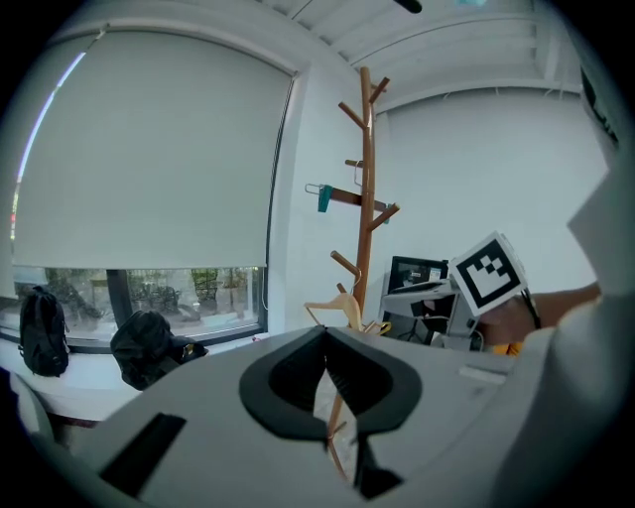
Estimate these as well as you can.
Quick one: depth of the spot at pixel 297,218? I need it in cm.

approx. 81.0 centimeters

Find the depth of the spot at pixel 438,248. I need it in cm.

approx. 111.6 centimeters

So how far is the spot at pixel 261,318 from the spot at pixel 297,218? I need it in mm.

approx. 776 millimeters

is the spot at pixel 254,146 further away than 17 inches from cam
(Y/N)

Y

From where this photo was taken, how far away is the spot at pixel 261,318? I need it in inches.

approx. 40.0 inches

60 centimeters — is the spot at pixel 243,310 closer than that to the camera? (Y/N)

N

